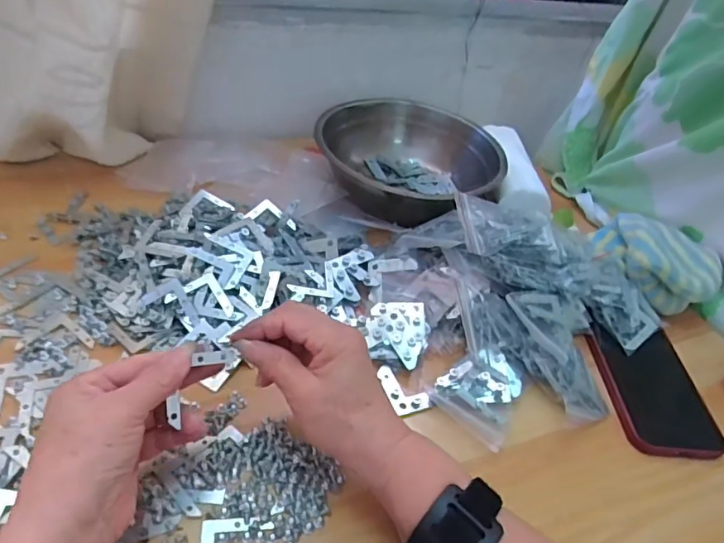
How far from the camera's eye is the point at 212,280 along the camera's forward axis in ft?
1.370

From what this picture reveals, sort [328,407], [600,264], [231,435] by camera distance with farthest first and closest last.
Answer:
[600,264] > [231,435] > [328,407]

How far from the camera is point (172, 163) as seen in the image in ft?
1.873

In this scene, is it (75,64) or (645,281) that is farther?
(645,281)

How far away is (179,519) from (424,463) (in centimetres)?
15.3

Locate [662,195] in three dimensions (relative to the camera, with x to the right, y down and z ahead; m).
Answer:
(0.329, -0.083, 0.563)

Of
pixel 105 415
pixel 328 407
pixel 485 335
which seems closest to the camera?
pixel 105 415

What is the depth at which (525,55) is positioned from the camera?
0.721 m

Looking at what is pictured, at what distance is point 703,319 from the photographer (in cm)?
53.6

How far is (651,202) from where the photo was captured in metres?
0.575

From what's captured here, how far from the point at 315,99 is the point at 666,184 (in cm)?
42.5

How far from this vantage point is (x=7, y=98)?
46.5cm

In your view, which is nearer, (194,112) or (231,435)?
(231,435)

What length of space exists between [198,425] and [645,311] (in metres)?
0.403

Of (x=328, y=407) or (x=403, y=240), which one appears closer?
(x=328, y=407)

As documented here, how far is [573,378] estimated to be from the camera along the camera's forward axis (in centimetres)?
41.8

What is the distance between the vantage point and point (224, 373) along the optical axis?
388 mm

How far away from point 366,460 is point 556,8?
2.211 ft

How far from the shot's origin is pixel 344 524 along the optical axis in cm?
32.1

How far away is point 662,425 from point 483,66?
49.7 cm

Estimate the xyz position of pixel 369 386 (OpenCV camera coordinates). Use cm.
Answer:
(0.4, 6.8, 30.1)

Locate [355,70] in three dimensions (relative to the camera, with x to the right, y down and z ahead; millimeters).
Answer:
(-9, -254, 647)

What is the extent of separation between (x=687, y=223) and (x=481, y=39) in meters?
0.346
